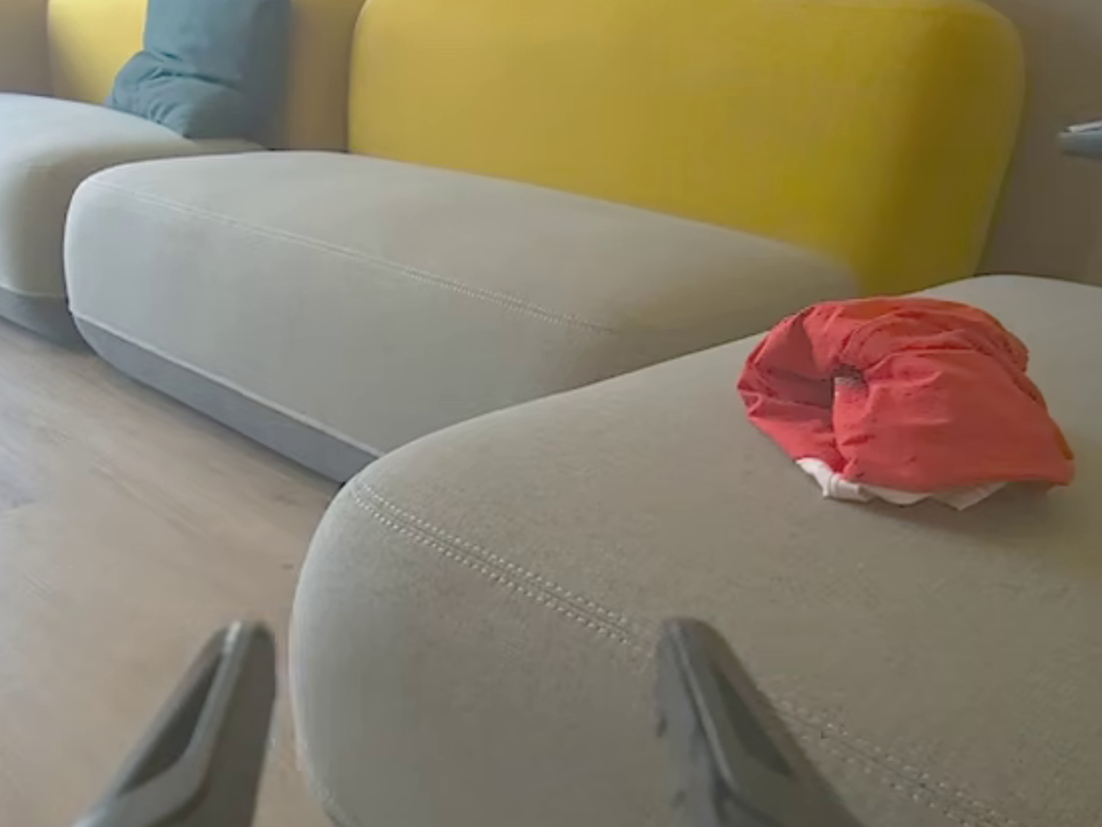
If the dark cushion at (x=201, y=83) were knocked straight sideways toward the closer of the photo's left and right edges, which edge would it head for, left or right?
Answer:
Left.
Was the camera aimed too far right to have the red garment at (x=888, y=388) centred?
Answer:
No.
